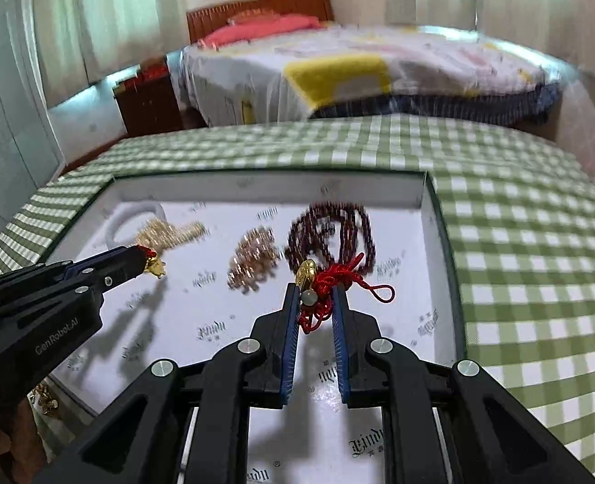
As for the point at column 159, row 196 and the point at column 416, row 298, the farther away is the point at column 159, row 196.
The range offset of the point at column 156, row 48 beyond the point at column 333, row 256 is 1.453 metres.
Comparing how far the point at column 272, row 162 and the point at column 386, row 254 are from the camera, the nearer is the point at column 386, row 254.
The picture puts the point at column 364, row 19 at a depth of 1.790 metres.
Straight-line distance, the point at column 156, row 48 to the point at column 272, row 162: 2.269 metres.
